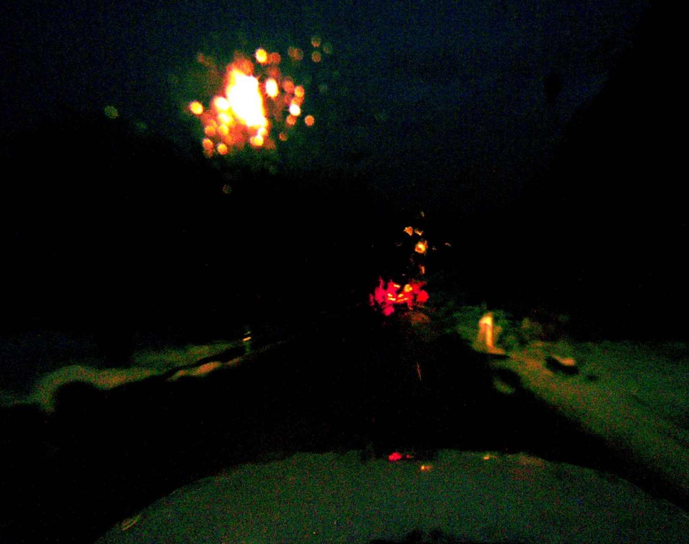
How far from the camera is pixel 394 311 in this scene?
3667 cm

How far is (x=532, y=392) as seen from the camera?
19.4 feet

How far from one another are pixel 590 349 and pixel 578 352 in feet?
4.25

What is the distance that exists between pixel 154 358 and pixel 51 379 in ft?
10.1

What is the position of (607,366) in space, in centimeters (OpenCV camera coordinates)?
(493, 174, 711)

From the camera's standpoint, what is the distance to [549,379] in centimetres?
655

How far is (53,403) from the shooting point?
28.2 feet

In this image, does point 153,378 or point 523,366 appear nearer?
point 523,366

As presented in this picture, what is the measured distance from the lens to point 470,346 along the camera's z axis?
11634 millimetres

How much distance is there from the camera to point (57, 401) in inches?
340

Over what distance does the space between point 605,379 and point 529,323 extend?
595cm

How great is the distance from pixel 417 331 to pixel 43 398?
11.6 m

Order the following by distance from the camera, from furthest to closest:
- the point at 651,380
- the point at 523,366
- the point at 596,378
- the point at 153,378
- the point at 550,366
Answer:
the point at 153,378 → the point at 523,366 → the point at 550,366 → the point at 596,378 → the point at 651,380

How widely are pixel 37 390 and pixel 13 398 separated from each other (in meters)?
0.53

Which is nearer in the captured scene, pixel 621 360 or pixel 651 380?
pixel 651 380

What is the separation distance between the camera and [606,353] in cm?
839

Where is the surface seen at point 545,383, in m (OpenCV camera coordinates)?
(3.33, 1.82, 6.39)

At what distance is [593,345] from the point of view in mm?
9821

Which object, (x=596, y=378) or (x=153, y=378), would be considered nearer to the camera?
(x=596, y=378)

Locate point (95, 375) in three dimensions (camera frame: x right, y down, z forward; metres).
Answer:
(-6.04, 2.54, 11.00)

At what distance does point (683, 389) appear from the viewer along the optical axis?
5090 mm

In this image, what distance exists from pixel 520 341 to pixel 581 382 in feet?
23.0

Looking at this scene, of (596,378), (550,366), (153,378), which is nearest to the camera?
(596,378)
